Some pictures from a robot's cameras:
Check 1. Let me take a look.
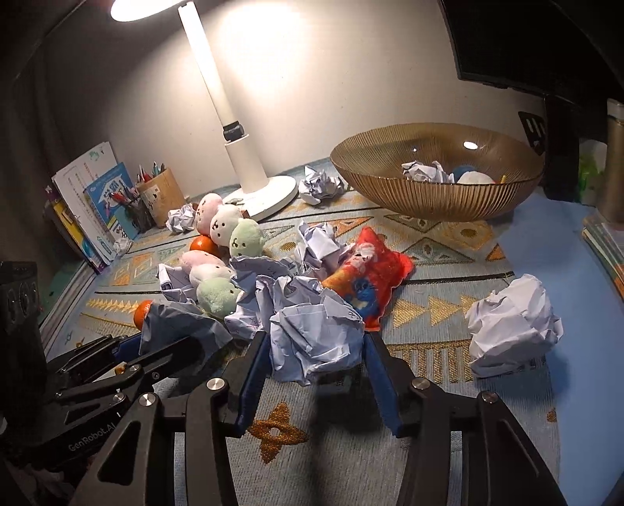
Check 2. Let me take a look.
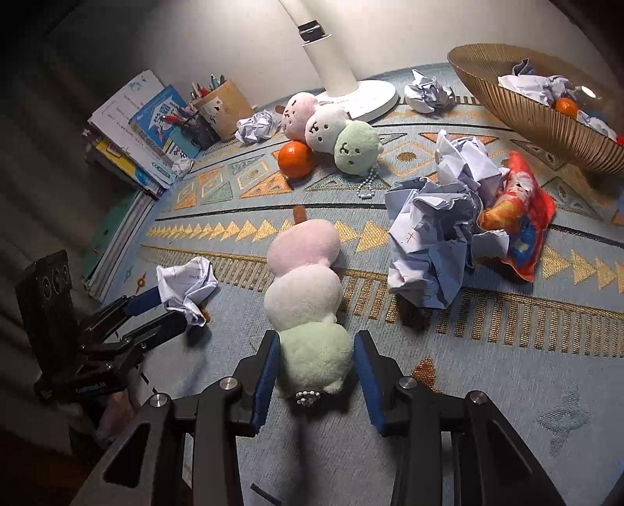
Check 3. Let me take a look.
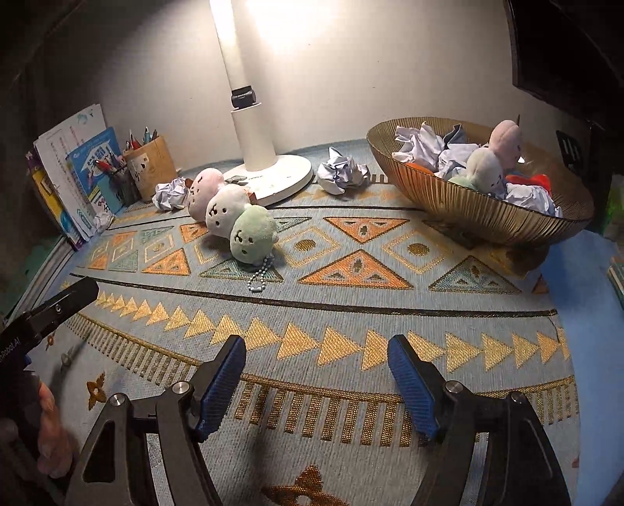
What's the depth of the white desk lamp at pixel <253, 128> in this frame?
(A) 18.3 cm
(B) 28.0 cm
B
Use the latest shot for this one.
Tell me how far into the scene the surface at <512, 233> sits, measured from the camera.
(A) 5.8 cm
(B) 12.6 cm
B
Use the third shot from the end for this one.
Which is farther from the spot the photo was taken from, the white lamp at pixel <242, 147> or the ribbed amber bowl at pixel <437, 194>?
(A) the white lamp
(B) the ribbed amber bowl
A
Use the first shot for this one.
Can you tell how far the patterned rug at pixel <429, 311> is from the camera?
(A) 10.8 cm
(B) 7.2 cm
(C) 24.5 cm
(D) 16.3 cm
D
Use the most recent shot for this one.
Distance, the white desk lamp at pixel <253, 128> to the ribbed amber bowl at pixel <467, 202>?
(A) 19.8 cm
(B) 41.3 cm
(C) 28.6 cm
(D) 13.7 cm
C
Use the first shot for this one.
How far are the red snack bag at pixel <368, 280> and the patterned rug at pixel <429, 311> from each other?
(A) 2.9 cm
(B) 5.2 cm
B
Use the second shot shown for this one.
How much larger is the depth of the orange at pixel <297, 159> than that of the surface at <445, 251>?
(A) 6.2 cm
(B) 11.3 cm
B
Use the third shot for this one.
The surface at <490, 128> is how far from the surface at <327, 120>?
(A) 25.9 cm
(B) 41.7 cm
A
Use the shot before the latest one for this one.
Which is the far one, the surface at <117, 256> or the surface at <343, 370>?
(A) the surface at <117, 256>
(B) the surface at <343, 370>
A
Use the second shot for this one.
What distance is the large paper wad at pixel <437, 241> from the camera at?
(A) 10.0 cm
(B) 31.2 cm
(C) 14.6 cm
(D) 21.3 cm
A
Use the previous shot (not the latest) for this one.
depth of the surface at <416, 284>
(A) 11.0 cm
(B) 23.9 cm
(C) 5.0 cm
A
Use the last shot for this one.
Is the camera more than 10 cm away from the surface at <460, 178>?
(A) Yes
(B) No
A
